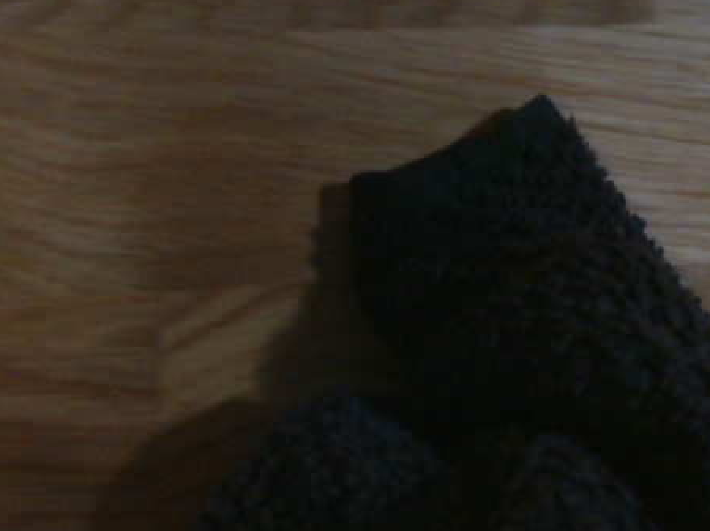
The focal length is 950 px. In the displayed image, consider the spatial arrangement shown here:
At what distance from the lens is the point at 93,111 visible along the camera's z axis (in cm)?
17.2

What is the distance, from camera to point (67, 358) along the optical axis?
163 mm

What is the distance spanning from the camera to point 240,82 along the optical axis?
0.176 meters

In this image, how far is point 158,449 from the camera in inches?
6.37

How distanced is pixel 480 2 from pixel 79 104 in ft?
0.253

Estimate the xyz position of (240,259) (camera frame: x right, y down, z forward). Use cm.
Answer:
(-2.0, -0.1, 17.0)

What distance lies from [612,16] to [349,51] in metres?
0.052

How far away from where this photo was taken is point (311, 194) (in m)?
0.174

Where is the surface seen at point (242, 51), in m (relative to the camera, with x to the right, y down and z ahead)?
(-0.021, -0.039, 0.177)

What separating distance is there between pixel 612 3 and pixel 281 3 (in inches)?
2.51

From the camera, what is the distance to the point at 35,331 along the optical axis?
0.534 feet

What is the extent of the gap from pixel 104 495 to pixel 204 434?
0.019 metres

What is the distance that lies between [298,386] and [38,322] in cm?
4.6

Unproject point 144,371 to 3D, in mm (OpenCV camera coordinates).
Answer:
(-36, 18, 164)

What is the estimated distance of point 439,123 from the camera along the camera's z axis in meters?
0.180

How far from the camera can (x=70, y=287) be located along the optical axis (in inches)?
6.50

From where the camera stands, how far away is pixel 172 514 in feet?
0.525

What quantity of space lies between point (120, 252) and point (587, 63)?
0.094m
